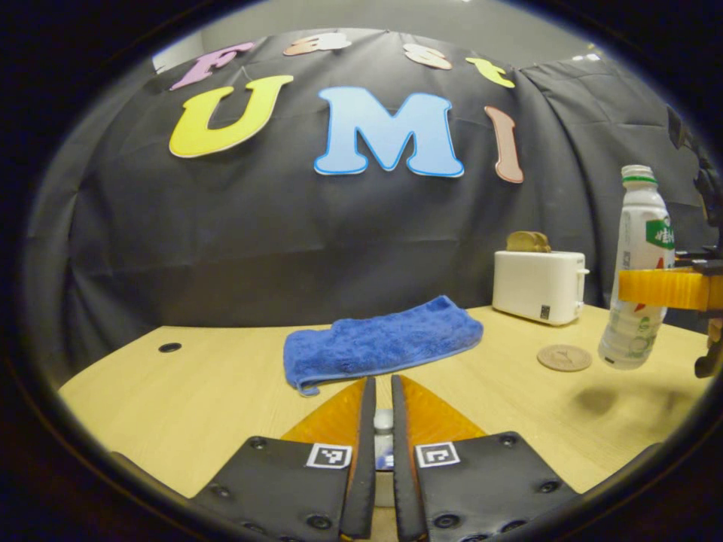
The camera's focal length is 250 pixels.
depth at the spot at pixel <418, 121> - 50.6 cm.
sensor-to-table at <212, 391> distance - 26.6 cm.
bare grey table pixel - Not visible.
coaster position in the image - <564, 357>
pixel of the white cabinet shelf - Not found.
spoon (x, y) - Not in frame.
